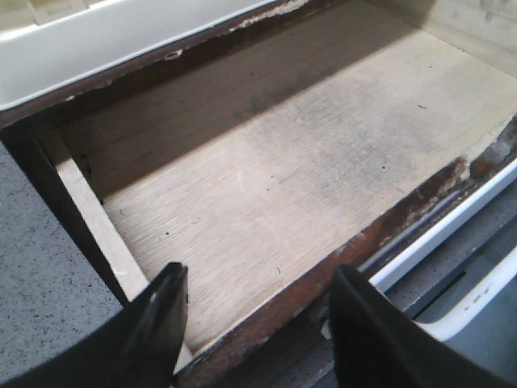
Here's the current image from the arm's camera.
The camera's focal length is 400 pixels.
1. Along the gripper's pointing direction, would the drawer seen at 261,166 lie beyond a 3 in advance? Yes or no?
Yes
